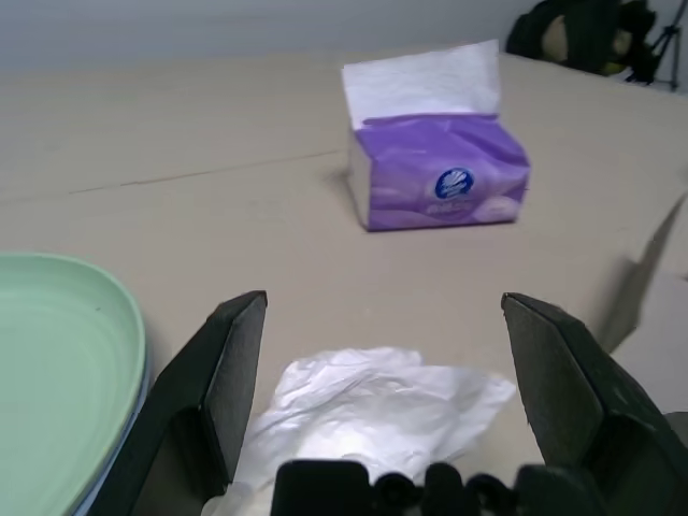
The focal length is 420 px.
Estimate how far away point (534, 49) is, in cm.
151.3
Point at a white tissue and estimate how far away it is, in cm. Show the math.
Position in the image: (457, 80)
Opposite edges: (347, 101), (498, 76)
Size in pixels = √((498 - 347)² + (101 - 76)²) = 153 px
Real size ≈ 11.5 cm
Distance = focal length · real size / size in pixels = 420 · 11.5 / 153 = 31.6 cm
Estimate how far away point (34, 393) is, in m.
0.179
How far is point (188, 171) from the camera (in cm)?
38.5
